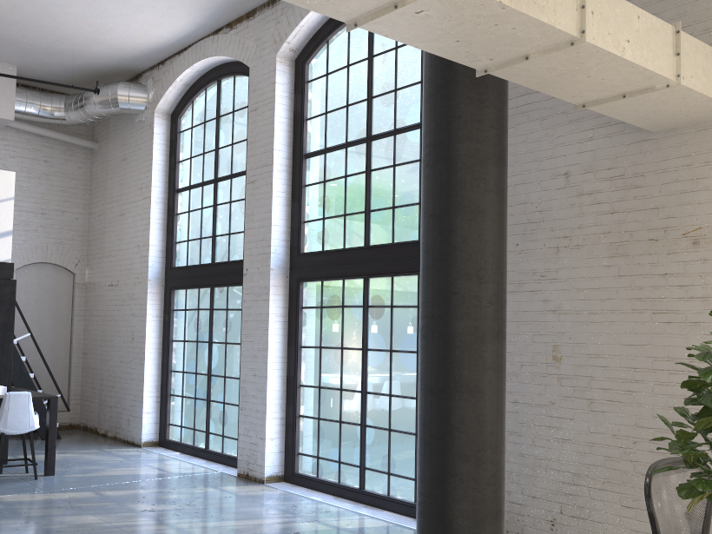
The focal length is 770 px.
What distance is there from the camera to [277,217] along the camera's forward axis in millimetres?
8532

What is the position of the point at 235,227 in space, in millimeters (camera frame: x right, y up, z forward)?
(-1512, 501, 9650)

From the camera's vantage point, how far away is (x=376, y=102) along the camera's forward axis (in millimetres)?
7782

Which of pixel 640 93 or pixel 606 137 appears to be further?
pixel 606 137

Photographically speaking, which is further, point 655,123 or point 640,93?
point 655,123

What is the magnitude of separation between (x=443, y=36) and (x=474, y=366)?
1897 millimetres

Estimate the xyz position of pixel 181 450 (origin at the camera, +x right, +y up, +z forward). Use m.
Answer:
(-2.33, -2.45, 10.18)

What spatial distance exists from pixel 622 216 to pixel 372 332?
3.00 metres

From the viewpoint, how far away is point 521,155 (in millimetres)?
5960

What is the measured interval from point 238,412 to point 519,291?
463 cm

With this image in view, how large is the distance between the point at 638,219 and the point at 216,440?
628 centimetres

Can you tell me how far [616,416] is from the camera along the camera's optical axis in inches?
205

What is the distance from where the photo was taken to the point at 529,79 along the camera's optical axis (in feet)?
13.6

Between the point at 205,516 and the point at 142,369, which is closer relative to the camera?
the point at 205,516

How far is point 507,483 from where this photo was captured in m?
5.83

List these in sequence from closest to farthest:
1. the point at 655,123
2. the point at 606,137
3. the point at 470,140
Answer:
the point at 470,140
the point at 655,123
the point at 606,137

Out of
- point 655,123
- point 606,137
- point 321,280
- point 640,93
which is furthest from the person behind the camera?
point 321,280

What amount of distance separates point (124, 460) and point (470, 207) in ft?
21.8

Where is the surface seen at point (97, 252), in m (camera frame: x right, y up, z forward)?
(-4.11, 0.23, 12.16)

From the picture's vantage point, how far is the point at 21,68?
36.9 ft

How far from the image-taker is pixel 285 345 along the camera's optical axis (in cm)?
851

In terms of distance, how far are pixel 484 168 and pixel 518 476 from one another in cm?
249

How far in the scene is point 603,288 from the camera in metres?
5.34
